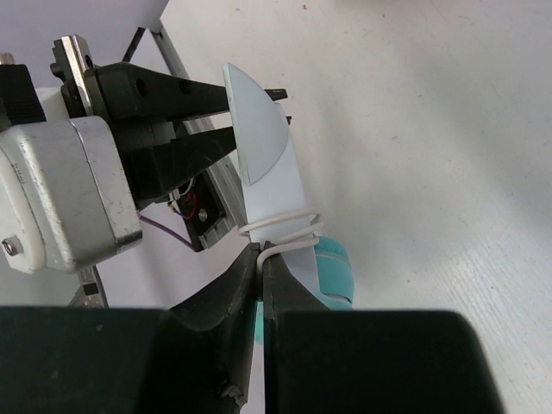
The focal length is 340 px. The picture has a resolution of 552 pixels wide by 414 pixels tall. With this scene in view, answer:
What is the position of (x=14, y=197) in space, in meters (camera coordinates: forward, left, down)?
(0.086, 0.068, -0.004)

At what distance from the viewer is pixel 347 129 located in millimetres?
374

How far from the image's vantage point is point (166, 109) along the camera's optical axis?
155 millimetres

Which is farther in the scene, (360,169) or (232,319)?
(360,169)

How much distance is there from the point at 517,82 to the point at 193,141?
0.27m

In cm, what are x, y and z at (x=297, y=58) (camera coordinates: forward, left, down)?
(41.2, -2.7, -18.8)

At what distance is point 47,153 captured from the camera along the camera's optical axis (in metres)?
0.08

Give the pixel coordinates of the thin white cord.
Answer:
[288,247]

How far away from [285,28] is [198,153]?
32.0 centimetres

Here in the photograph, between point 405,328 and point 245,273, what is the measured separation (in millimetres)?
74

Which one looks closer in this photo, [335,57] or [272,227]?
[272,227]

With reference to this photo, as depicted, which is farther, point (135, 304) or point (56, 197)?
point (135, 304)

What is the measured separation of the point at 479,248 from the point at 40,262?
12.61 inches

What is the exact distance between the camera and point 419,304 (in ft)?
1.09

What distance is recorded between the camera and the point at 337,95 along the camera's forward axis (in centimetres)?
38.0

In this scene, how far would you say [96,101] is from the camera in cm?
13.4

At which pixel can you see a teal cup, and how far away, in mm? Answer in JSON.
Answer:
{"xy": [332, 272], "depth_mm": 197}

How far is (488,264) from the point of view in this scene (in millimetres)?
293

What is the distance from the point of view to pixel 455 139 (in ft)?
1.00
